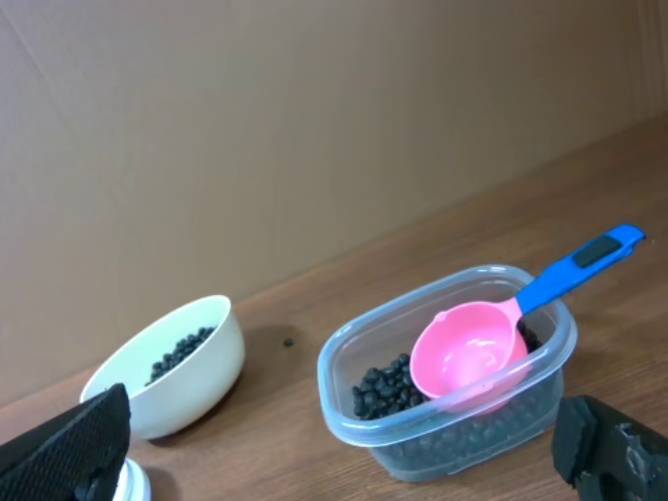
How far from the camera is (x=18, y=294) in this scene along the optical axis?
0.618 metres

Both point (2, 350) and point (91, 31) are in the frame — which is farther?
point (2, 350)

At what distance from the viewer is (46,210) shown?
581mm

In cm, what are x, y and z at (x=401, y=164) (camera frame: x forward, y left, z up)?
(60.2, -9.1, 11.5)

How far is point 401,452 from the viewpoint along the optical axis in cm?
26.3

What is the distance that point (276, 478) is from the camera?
33.8 centimetres

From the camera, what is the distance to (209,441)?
1.333 feet

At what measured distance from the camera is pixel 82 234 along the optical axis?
59.7cm

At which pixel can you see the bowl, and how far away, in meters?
(194,383), 0.404 meters

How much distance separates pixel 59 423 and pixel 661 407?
12.18 inches

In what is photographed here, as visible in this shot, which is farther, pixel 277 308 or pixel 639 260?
pixel 277 308

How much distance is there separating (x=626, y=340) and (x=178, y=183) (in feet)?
1.677

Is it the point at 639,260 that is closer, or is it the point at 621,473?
the point at 621,473

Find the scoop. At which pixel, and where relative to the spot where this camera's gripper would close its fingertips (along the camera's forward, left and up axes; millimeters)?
(469, 351), offset (200, -87, -32)

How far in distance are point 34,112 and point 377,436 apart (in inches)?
21.43

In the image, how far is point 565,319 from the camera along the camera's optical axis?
0.255m

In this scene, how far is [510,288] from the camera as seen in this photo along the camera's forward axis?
315 millimetres

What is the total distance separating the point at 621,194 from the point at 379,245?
0.292 meters

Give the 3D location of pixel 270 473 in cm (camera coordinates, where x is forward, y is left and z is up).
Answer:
(34.4, 4.8, -17.0)
